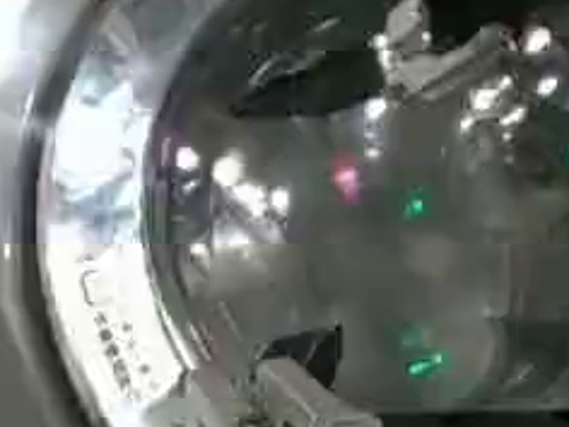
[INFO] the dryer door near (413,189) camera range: 61.7 cm
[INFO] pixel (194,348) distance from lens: 55.1 cm
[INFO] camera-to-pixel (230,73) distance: 59.2 cm
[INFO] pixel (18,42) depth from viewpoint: 59.8 cm
